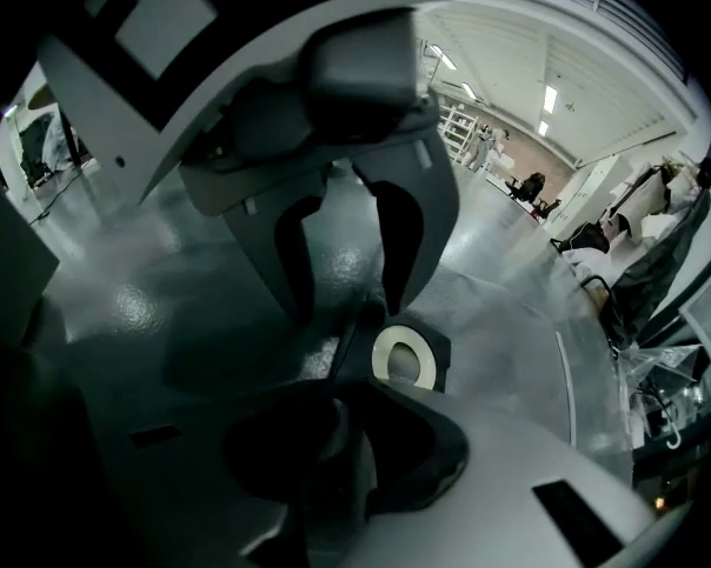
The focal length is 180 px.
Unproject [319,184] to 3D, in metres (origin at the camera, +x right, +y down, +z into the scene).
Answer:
(-0.020, -0.056, 0.090)

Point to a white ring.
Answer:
[404,354]

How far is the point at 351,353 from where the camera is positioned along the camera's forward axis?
0.135 m

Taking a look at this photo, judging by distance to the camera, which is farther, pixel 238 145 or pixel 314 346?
pixel 314 346

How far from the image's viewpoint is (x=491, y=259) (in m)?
0.300

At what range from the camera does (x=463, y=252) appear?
279mm

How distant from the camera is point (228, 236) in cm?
17.2

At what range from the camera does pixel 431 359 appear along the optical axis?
14.8 cm

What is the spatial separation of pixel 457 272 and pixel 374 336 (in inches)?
6.68

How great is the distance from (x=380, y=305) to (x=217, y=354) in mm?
146

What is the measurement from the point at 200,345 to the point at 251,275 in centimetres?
7.5

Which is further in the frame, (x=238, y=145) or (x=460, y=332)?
(x=460, y=332)

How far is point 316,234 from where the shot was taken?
20.6 centimetres

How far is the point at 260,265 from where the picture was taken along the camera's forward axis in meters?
0.105

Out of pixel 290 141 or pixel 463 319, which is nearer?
pixel 290 141

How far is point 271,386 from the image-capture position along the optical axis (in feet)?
0.351

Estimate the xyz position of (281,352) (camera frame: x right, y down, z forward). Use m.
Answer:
(-0.056, 0.052, 0.123)

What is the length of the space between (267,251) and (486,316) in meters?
0.251
